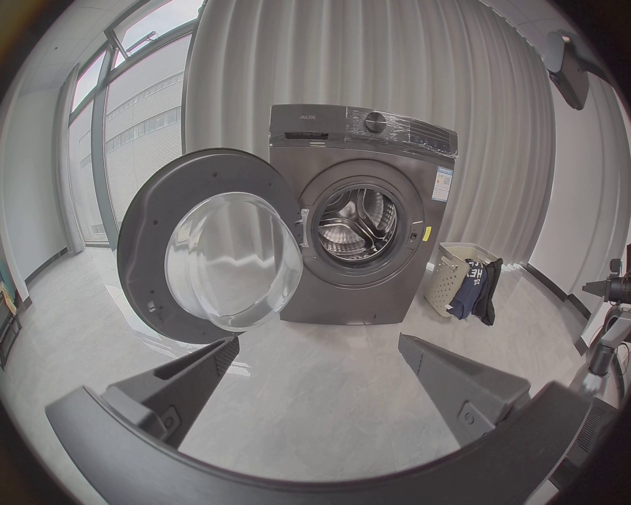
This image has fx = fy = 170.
**Find the depth of the machine near x=364, y=217. (in meters)**
~0.800 meters

**Give an estimate of the distance between the spot at x=328, y=271 and the spot at x=307, y=347. (in meters)**
~0.338 meters

**Is it the case that the spot at x=387, y=112 is closer to the camera than the spot at x=428, y=221?**
yes

**Guess how far the spot at x=307, y=347 is from the lens. (in meters)**
~0.661 meters

**i need the depth for the spot at x=169, y=154
(in meters)**
~0.945 meters

